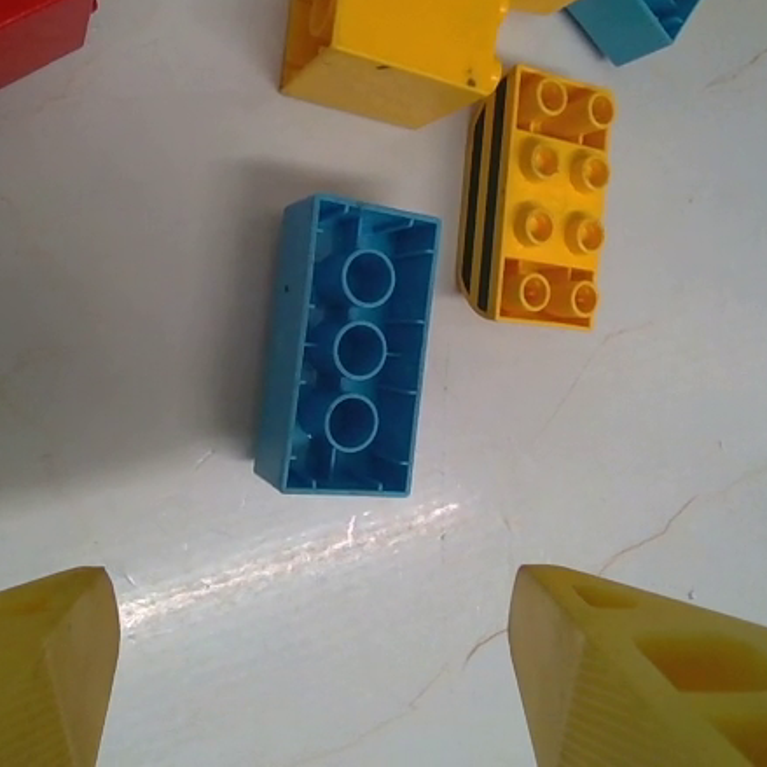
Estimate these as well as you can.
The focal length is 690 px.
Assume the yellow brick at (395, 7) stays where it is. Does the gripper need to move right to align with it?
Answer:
Yes
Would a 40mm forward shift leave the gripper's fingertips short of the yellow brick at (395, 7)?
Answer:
Yes
